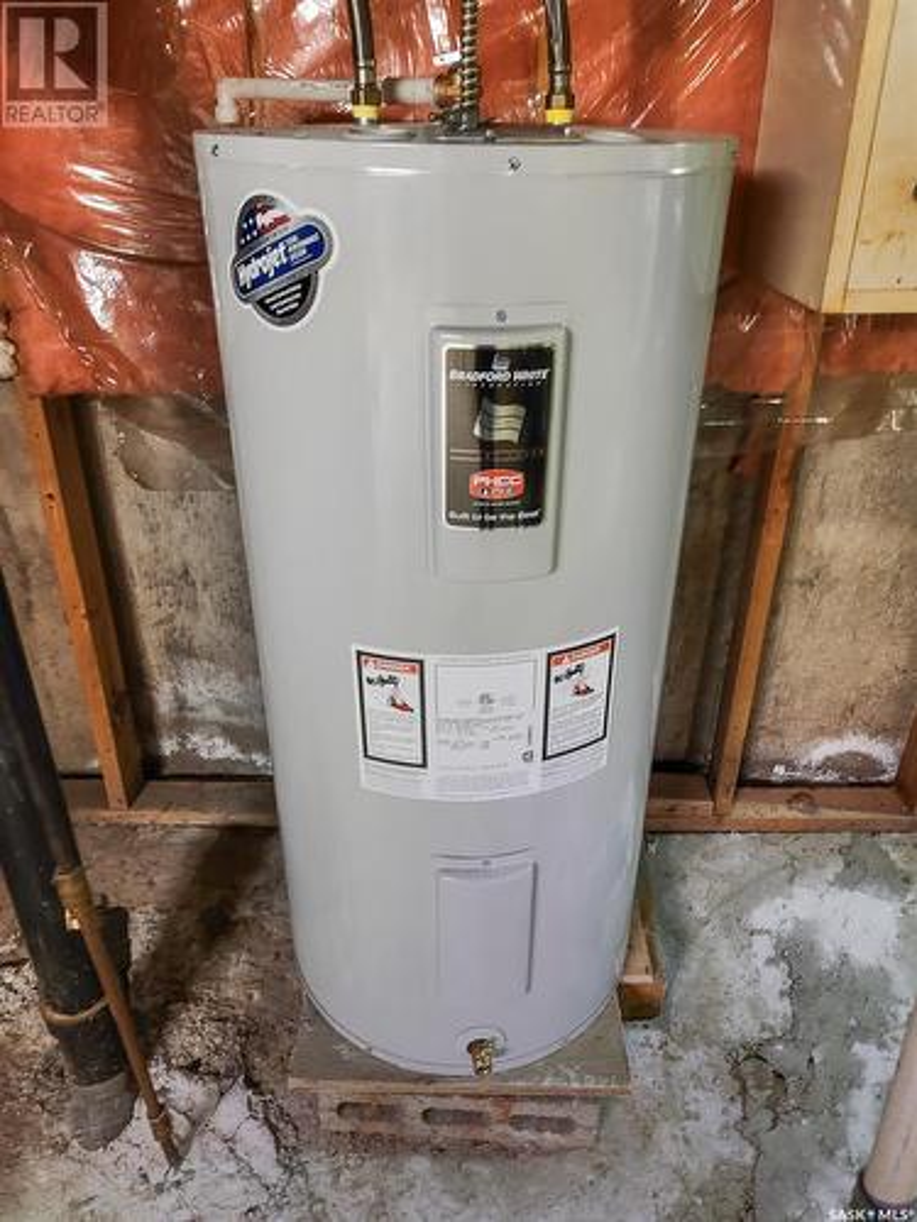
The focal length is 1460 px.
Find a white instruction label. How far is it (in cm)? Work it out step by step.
Location: (485, 719)
Edges: (360, 734), (610, 707)
Size in the image = √((610 - 360)² + (734 - 707)²) = 251 px
True size ≈ 30.6 cm
Depth = focal length · true size / size in the image = 1460 · 30.6 / 251 = 178.0 cm
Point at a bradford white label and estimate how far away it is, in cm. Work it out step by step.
Location: (497, 433)
Edges: (492, 529), (502, 345)
Size in the image = √((502 - 492)² + (529 - 345)²) = 184 px
True size ≈ 19.8 cm
Depth = focal length · true size / size in the image = 1460 · 19.8 / 184 = 157.1 cm
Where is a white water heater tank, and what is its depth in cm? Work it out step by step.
Location: (460, 543)
Edges: (460, 140), (460, 1071)
Size in the image = 1071 - 140 = 931 px
True size ≈ 107.2 cm
Depth = focal length · true size / size in the image = 1460 · 107.2 / 931 = 168.1 cm
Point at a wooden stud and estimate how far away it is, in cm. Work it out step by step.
Location: (761, 578)
Edges: (717, 812), (815, 314)
Size in the image = √((815 - 717)² + (812 - 314)²) = 508 px
True size ≈ 84.6 cm
Depth = focal length · true size / size in the image = 1460 · 84.6 / 508 = 243.1 cm
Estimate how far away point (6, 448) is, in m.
2.40
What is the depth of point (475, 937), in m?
1.96
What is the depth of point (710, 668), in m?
2.69
